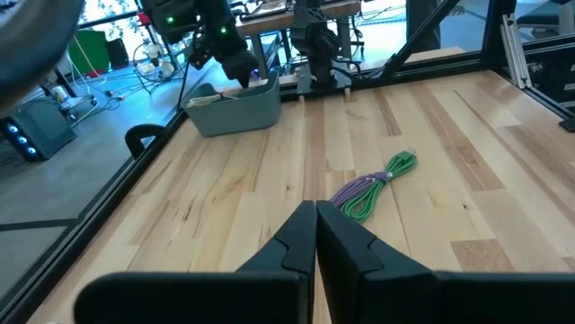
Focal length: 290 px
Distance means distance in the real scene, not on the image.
| dist pixel 241,69 to pixel 514,46 | 53.3 centimetres |
| dist pixel 357,227 to pixel 478,75 | 70.6 centimetres |
| dist pixel 97,21 to pixel 424,89 | 506.0 centimetres |
| camera range to pixel 478,75 | 62.8 centimetres |
| shallower of pixel 357,227 and pixel 424,89 | pixel 357,227 |
| depth of pixel 241,69 | 53.5 centimetres |
